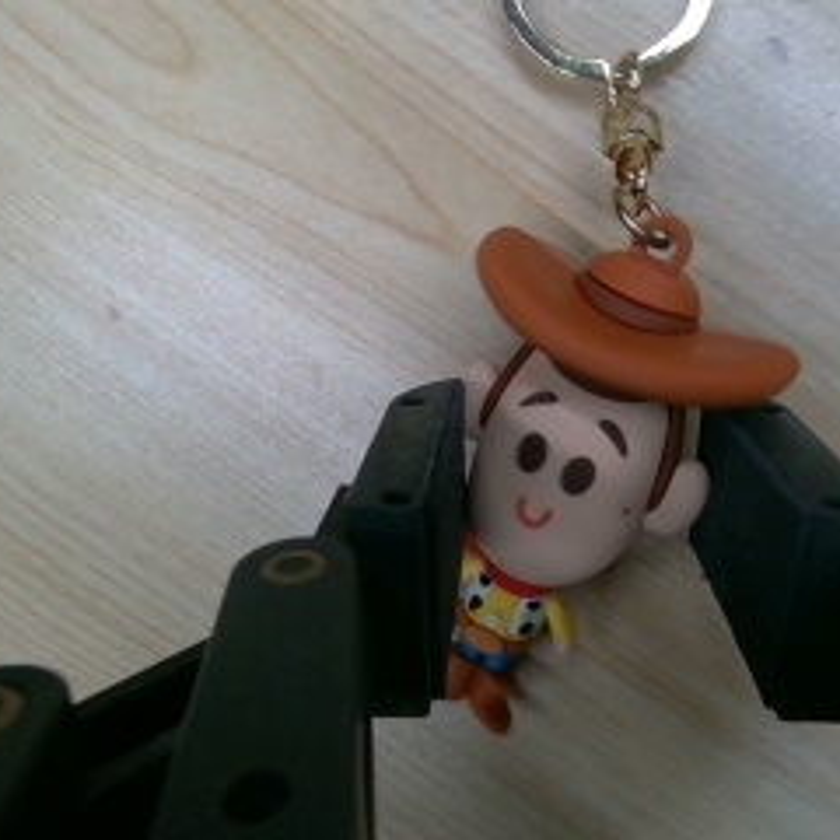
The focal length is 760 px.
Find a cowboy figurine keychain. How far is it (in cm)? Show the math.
Position in the image: (586, 477)
Endpoints: (509, 361), (789, 378)
Size in pixels = √((789 - 509)² + (378 - 361)²) = 281 px
Physical size ≈ 3.3 cm
Depth = focal length · physical size / size in pixels = 760 · 3.3 / 281 = 8.9 cm
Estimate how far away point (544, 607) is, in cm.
9.6
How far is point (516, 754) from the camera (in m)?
0.122
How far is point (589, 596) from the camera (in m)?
0.117
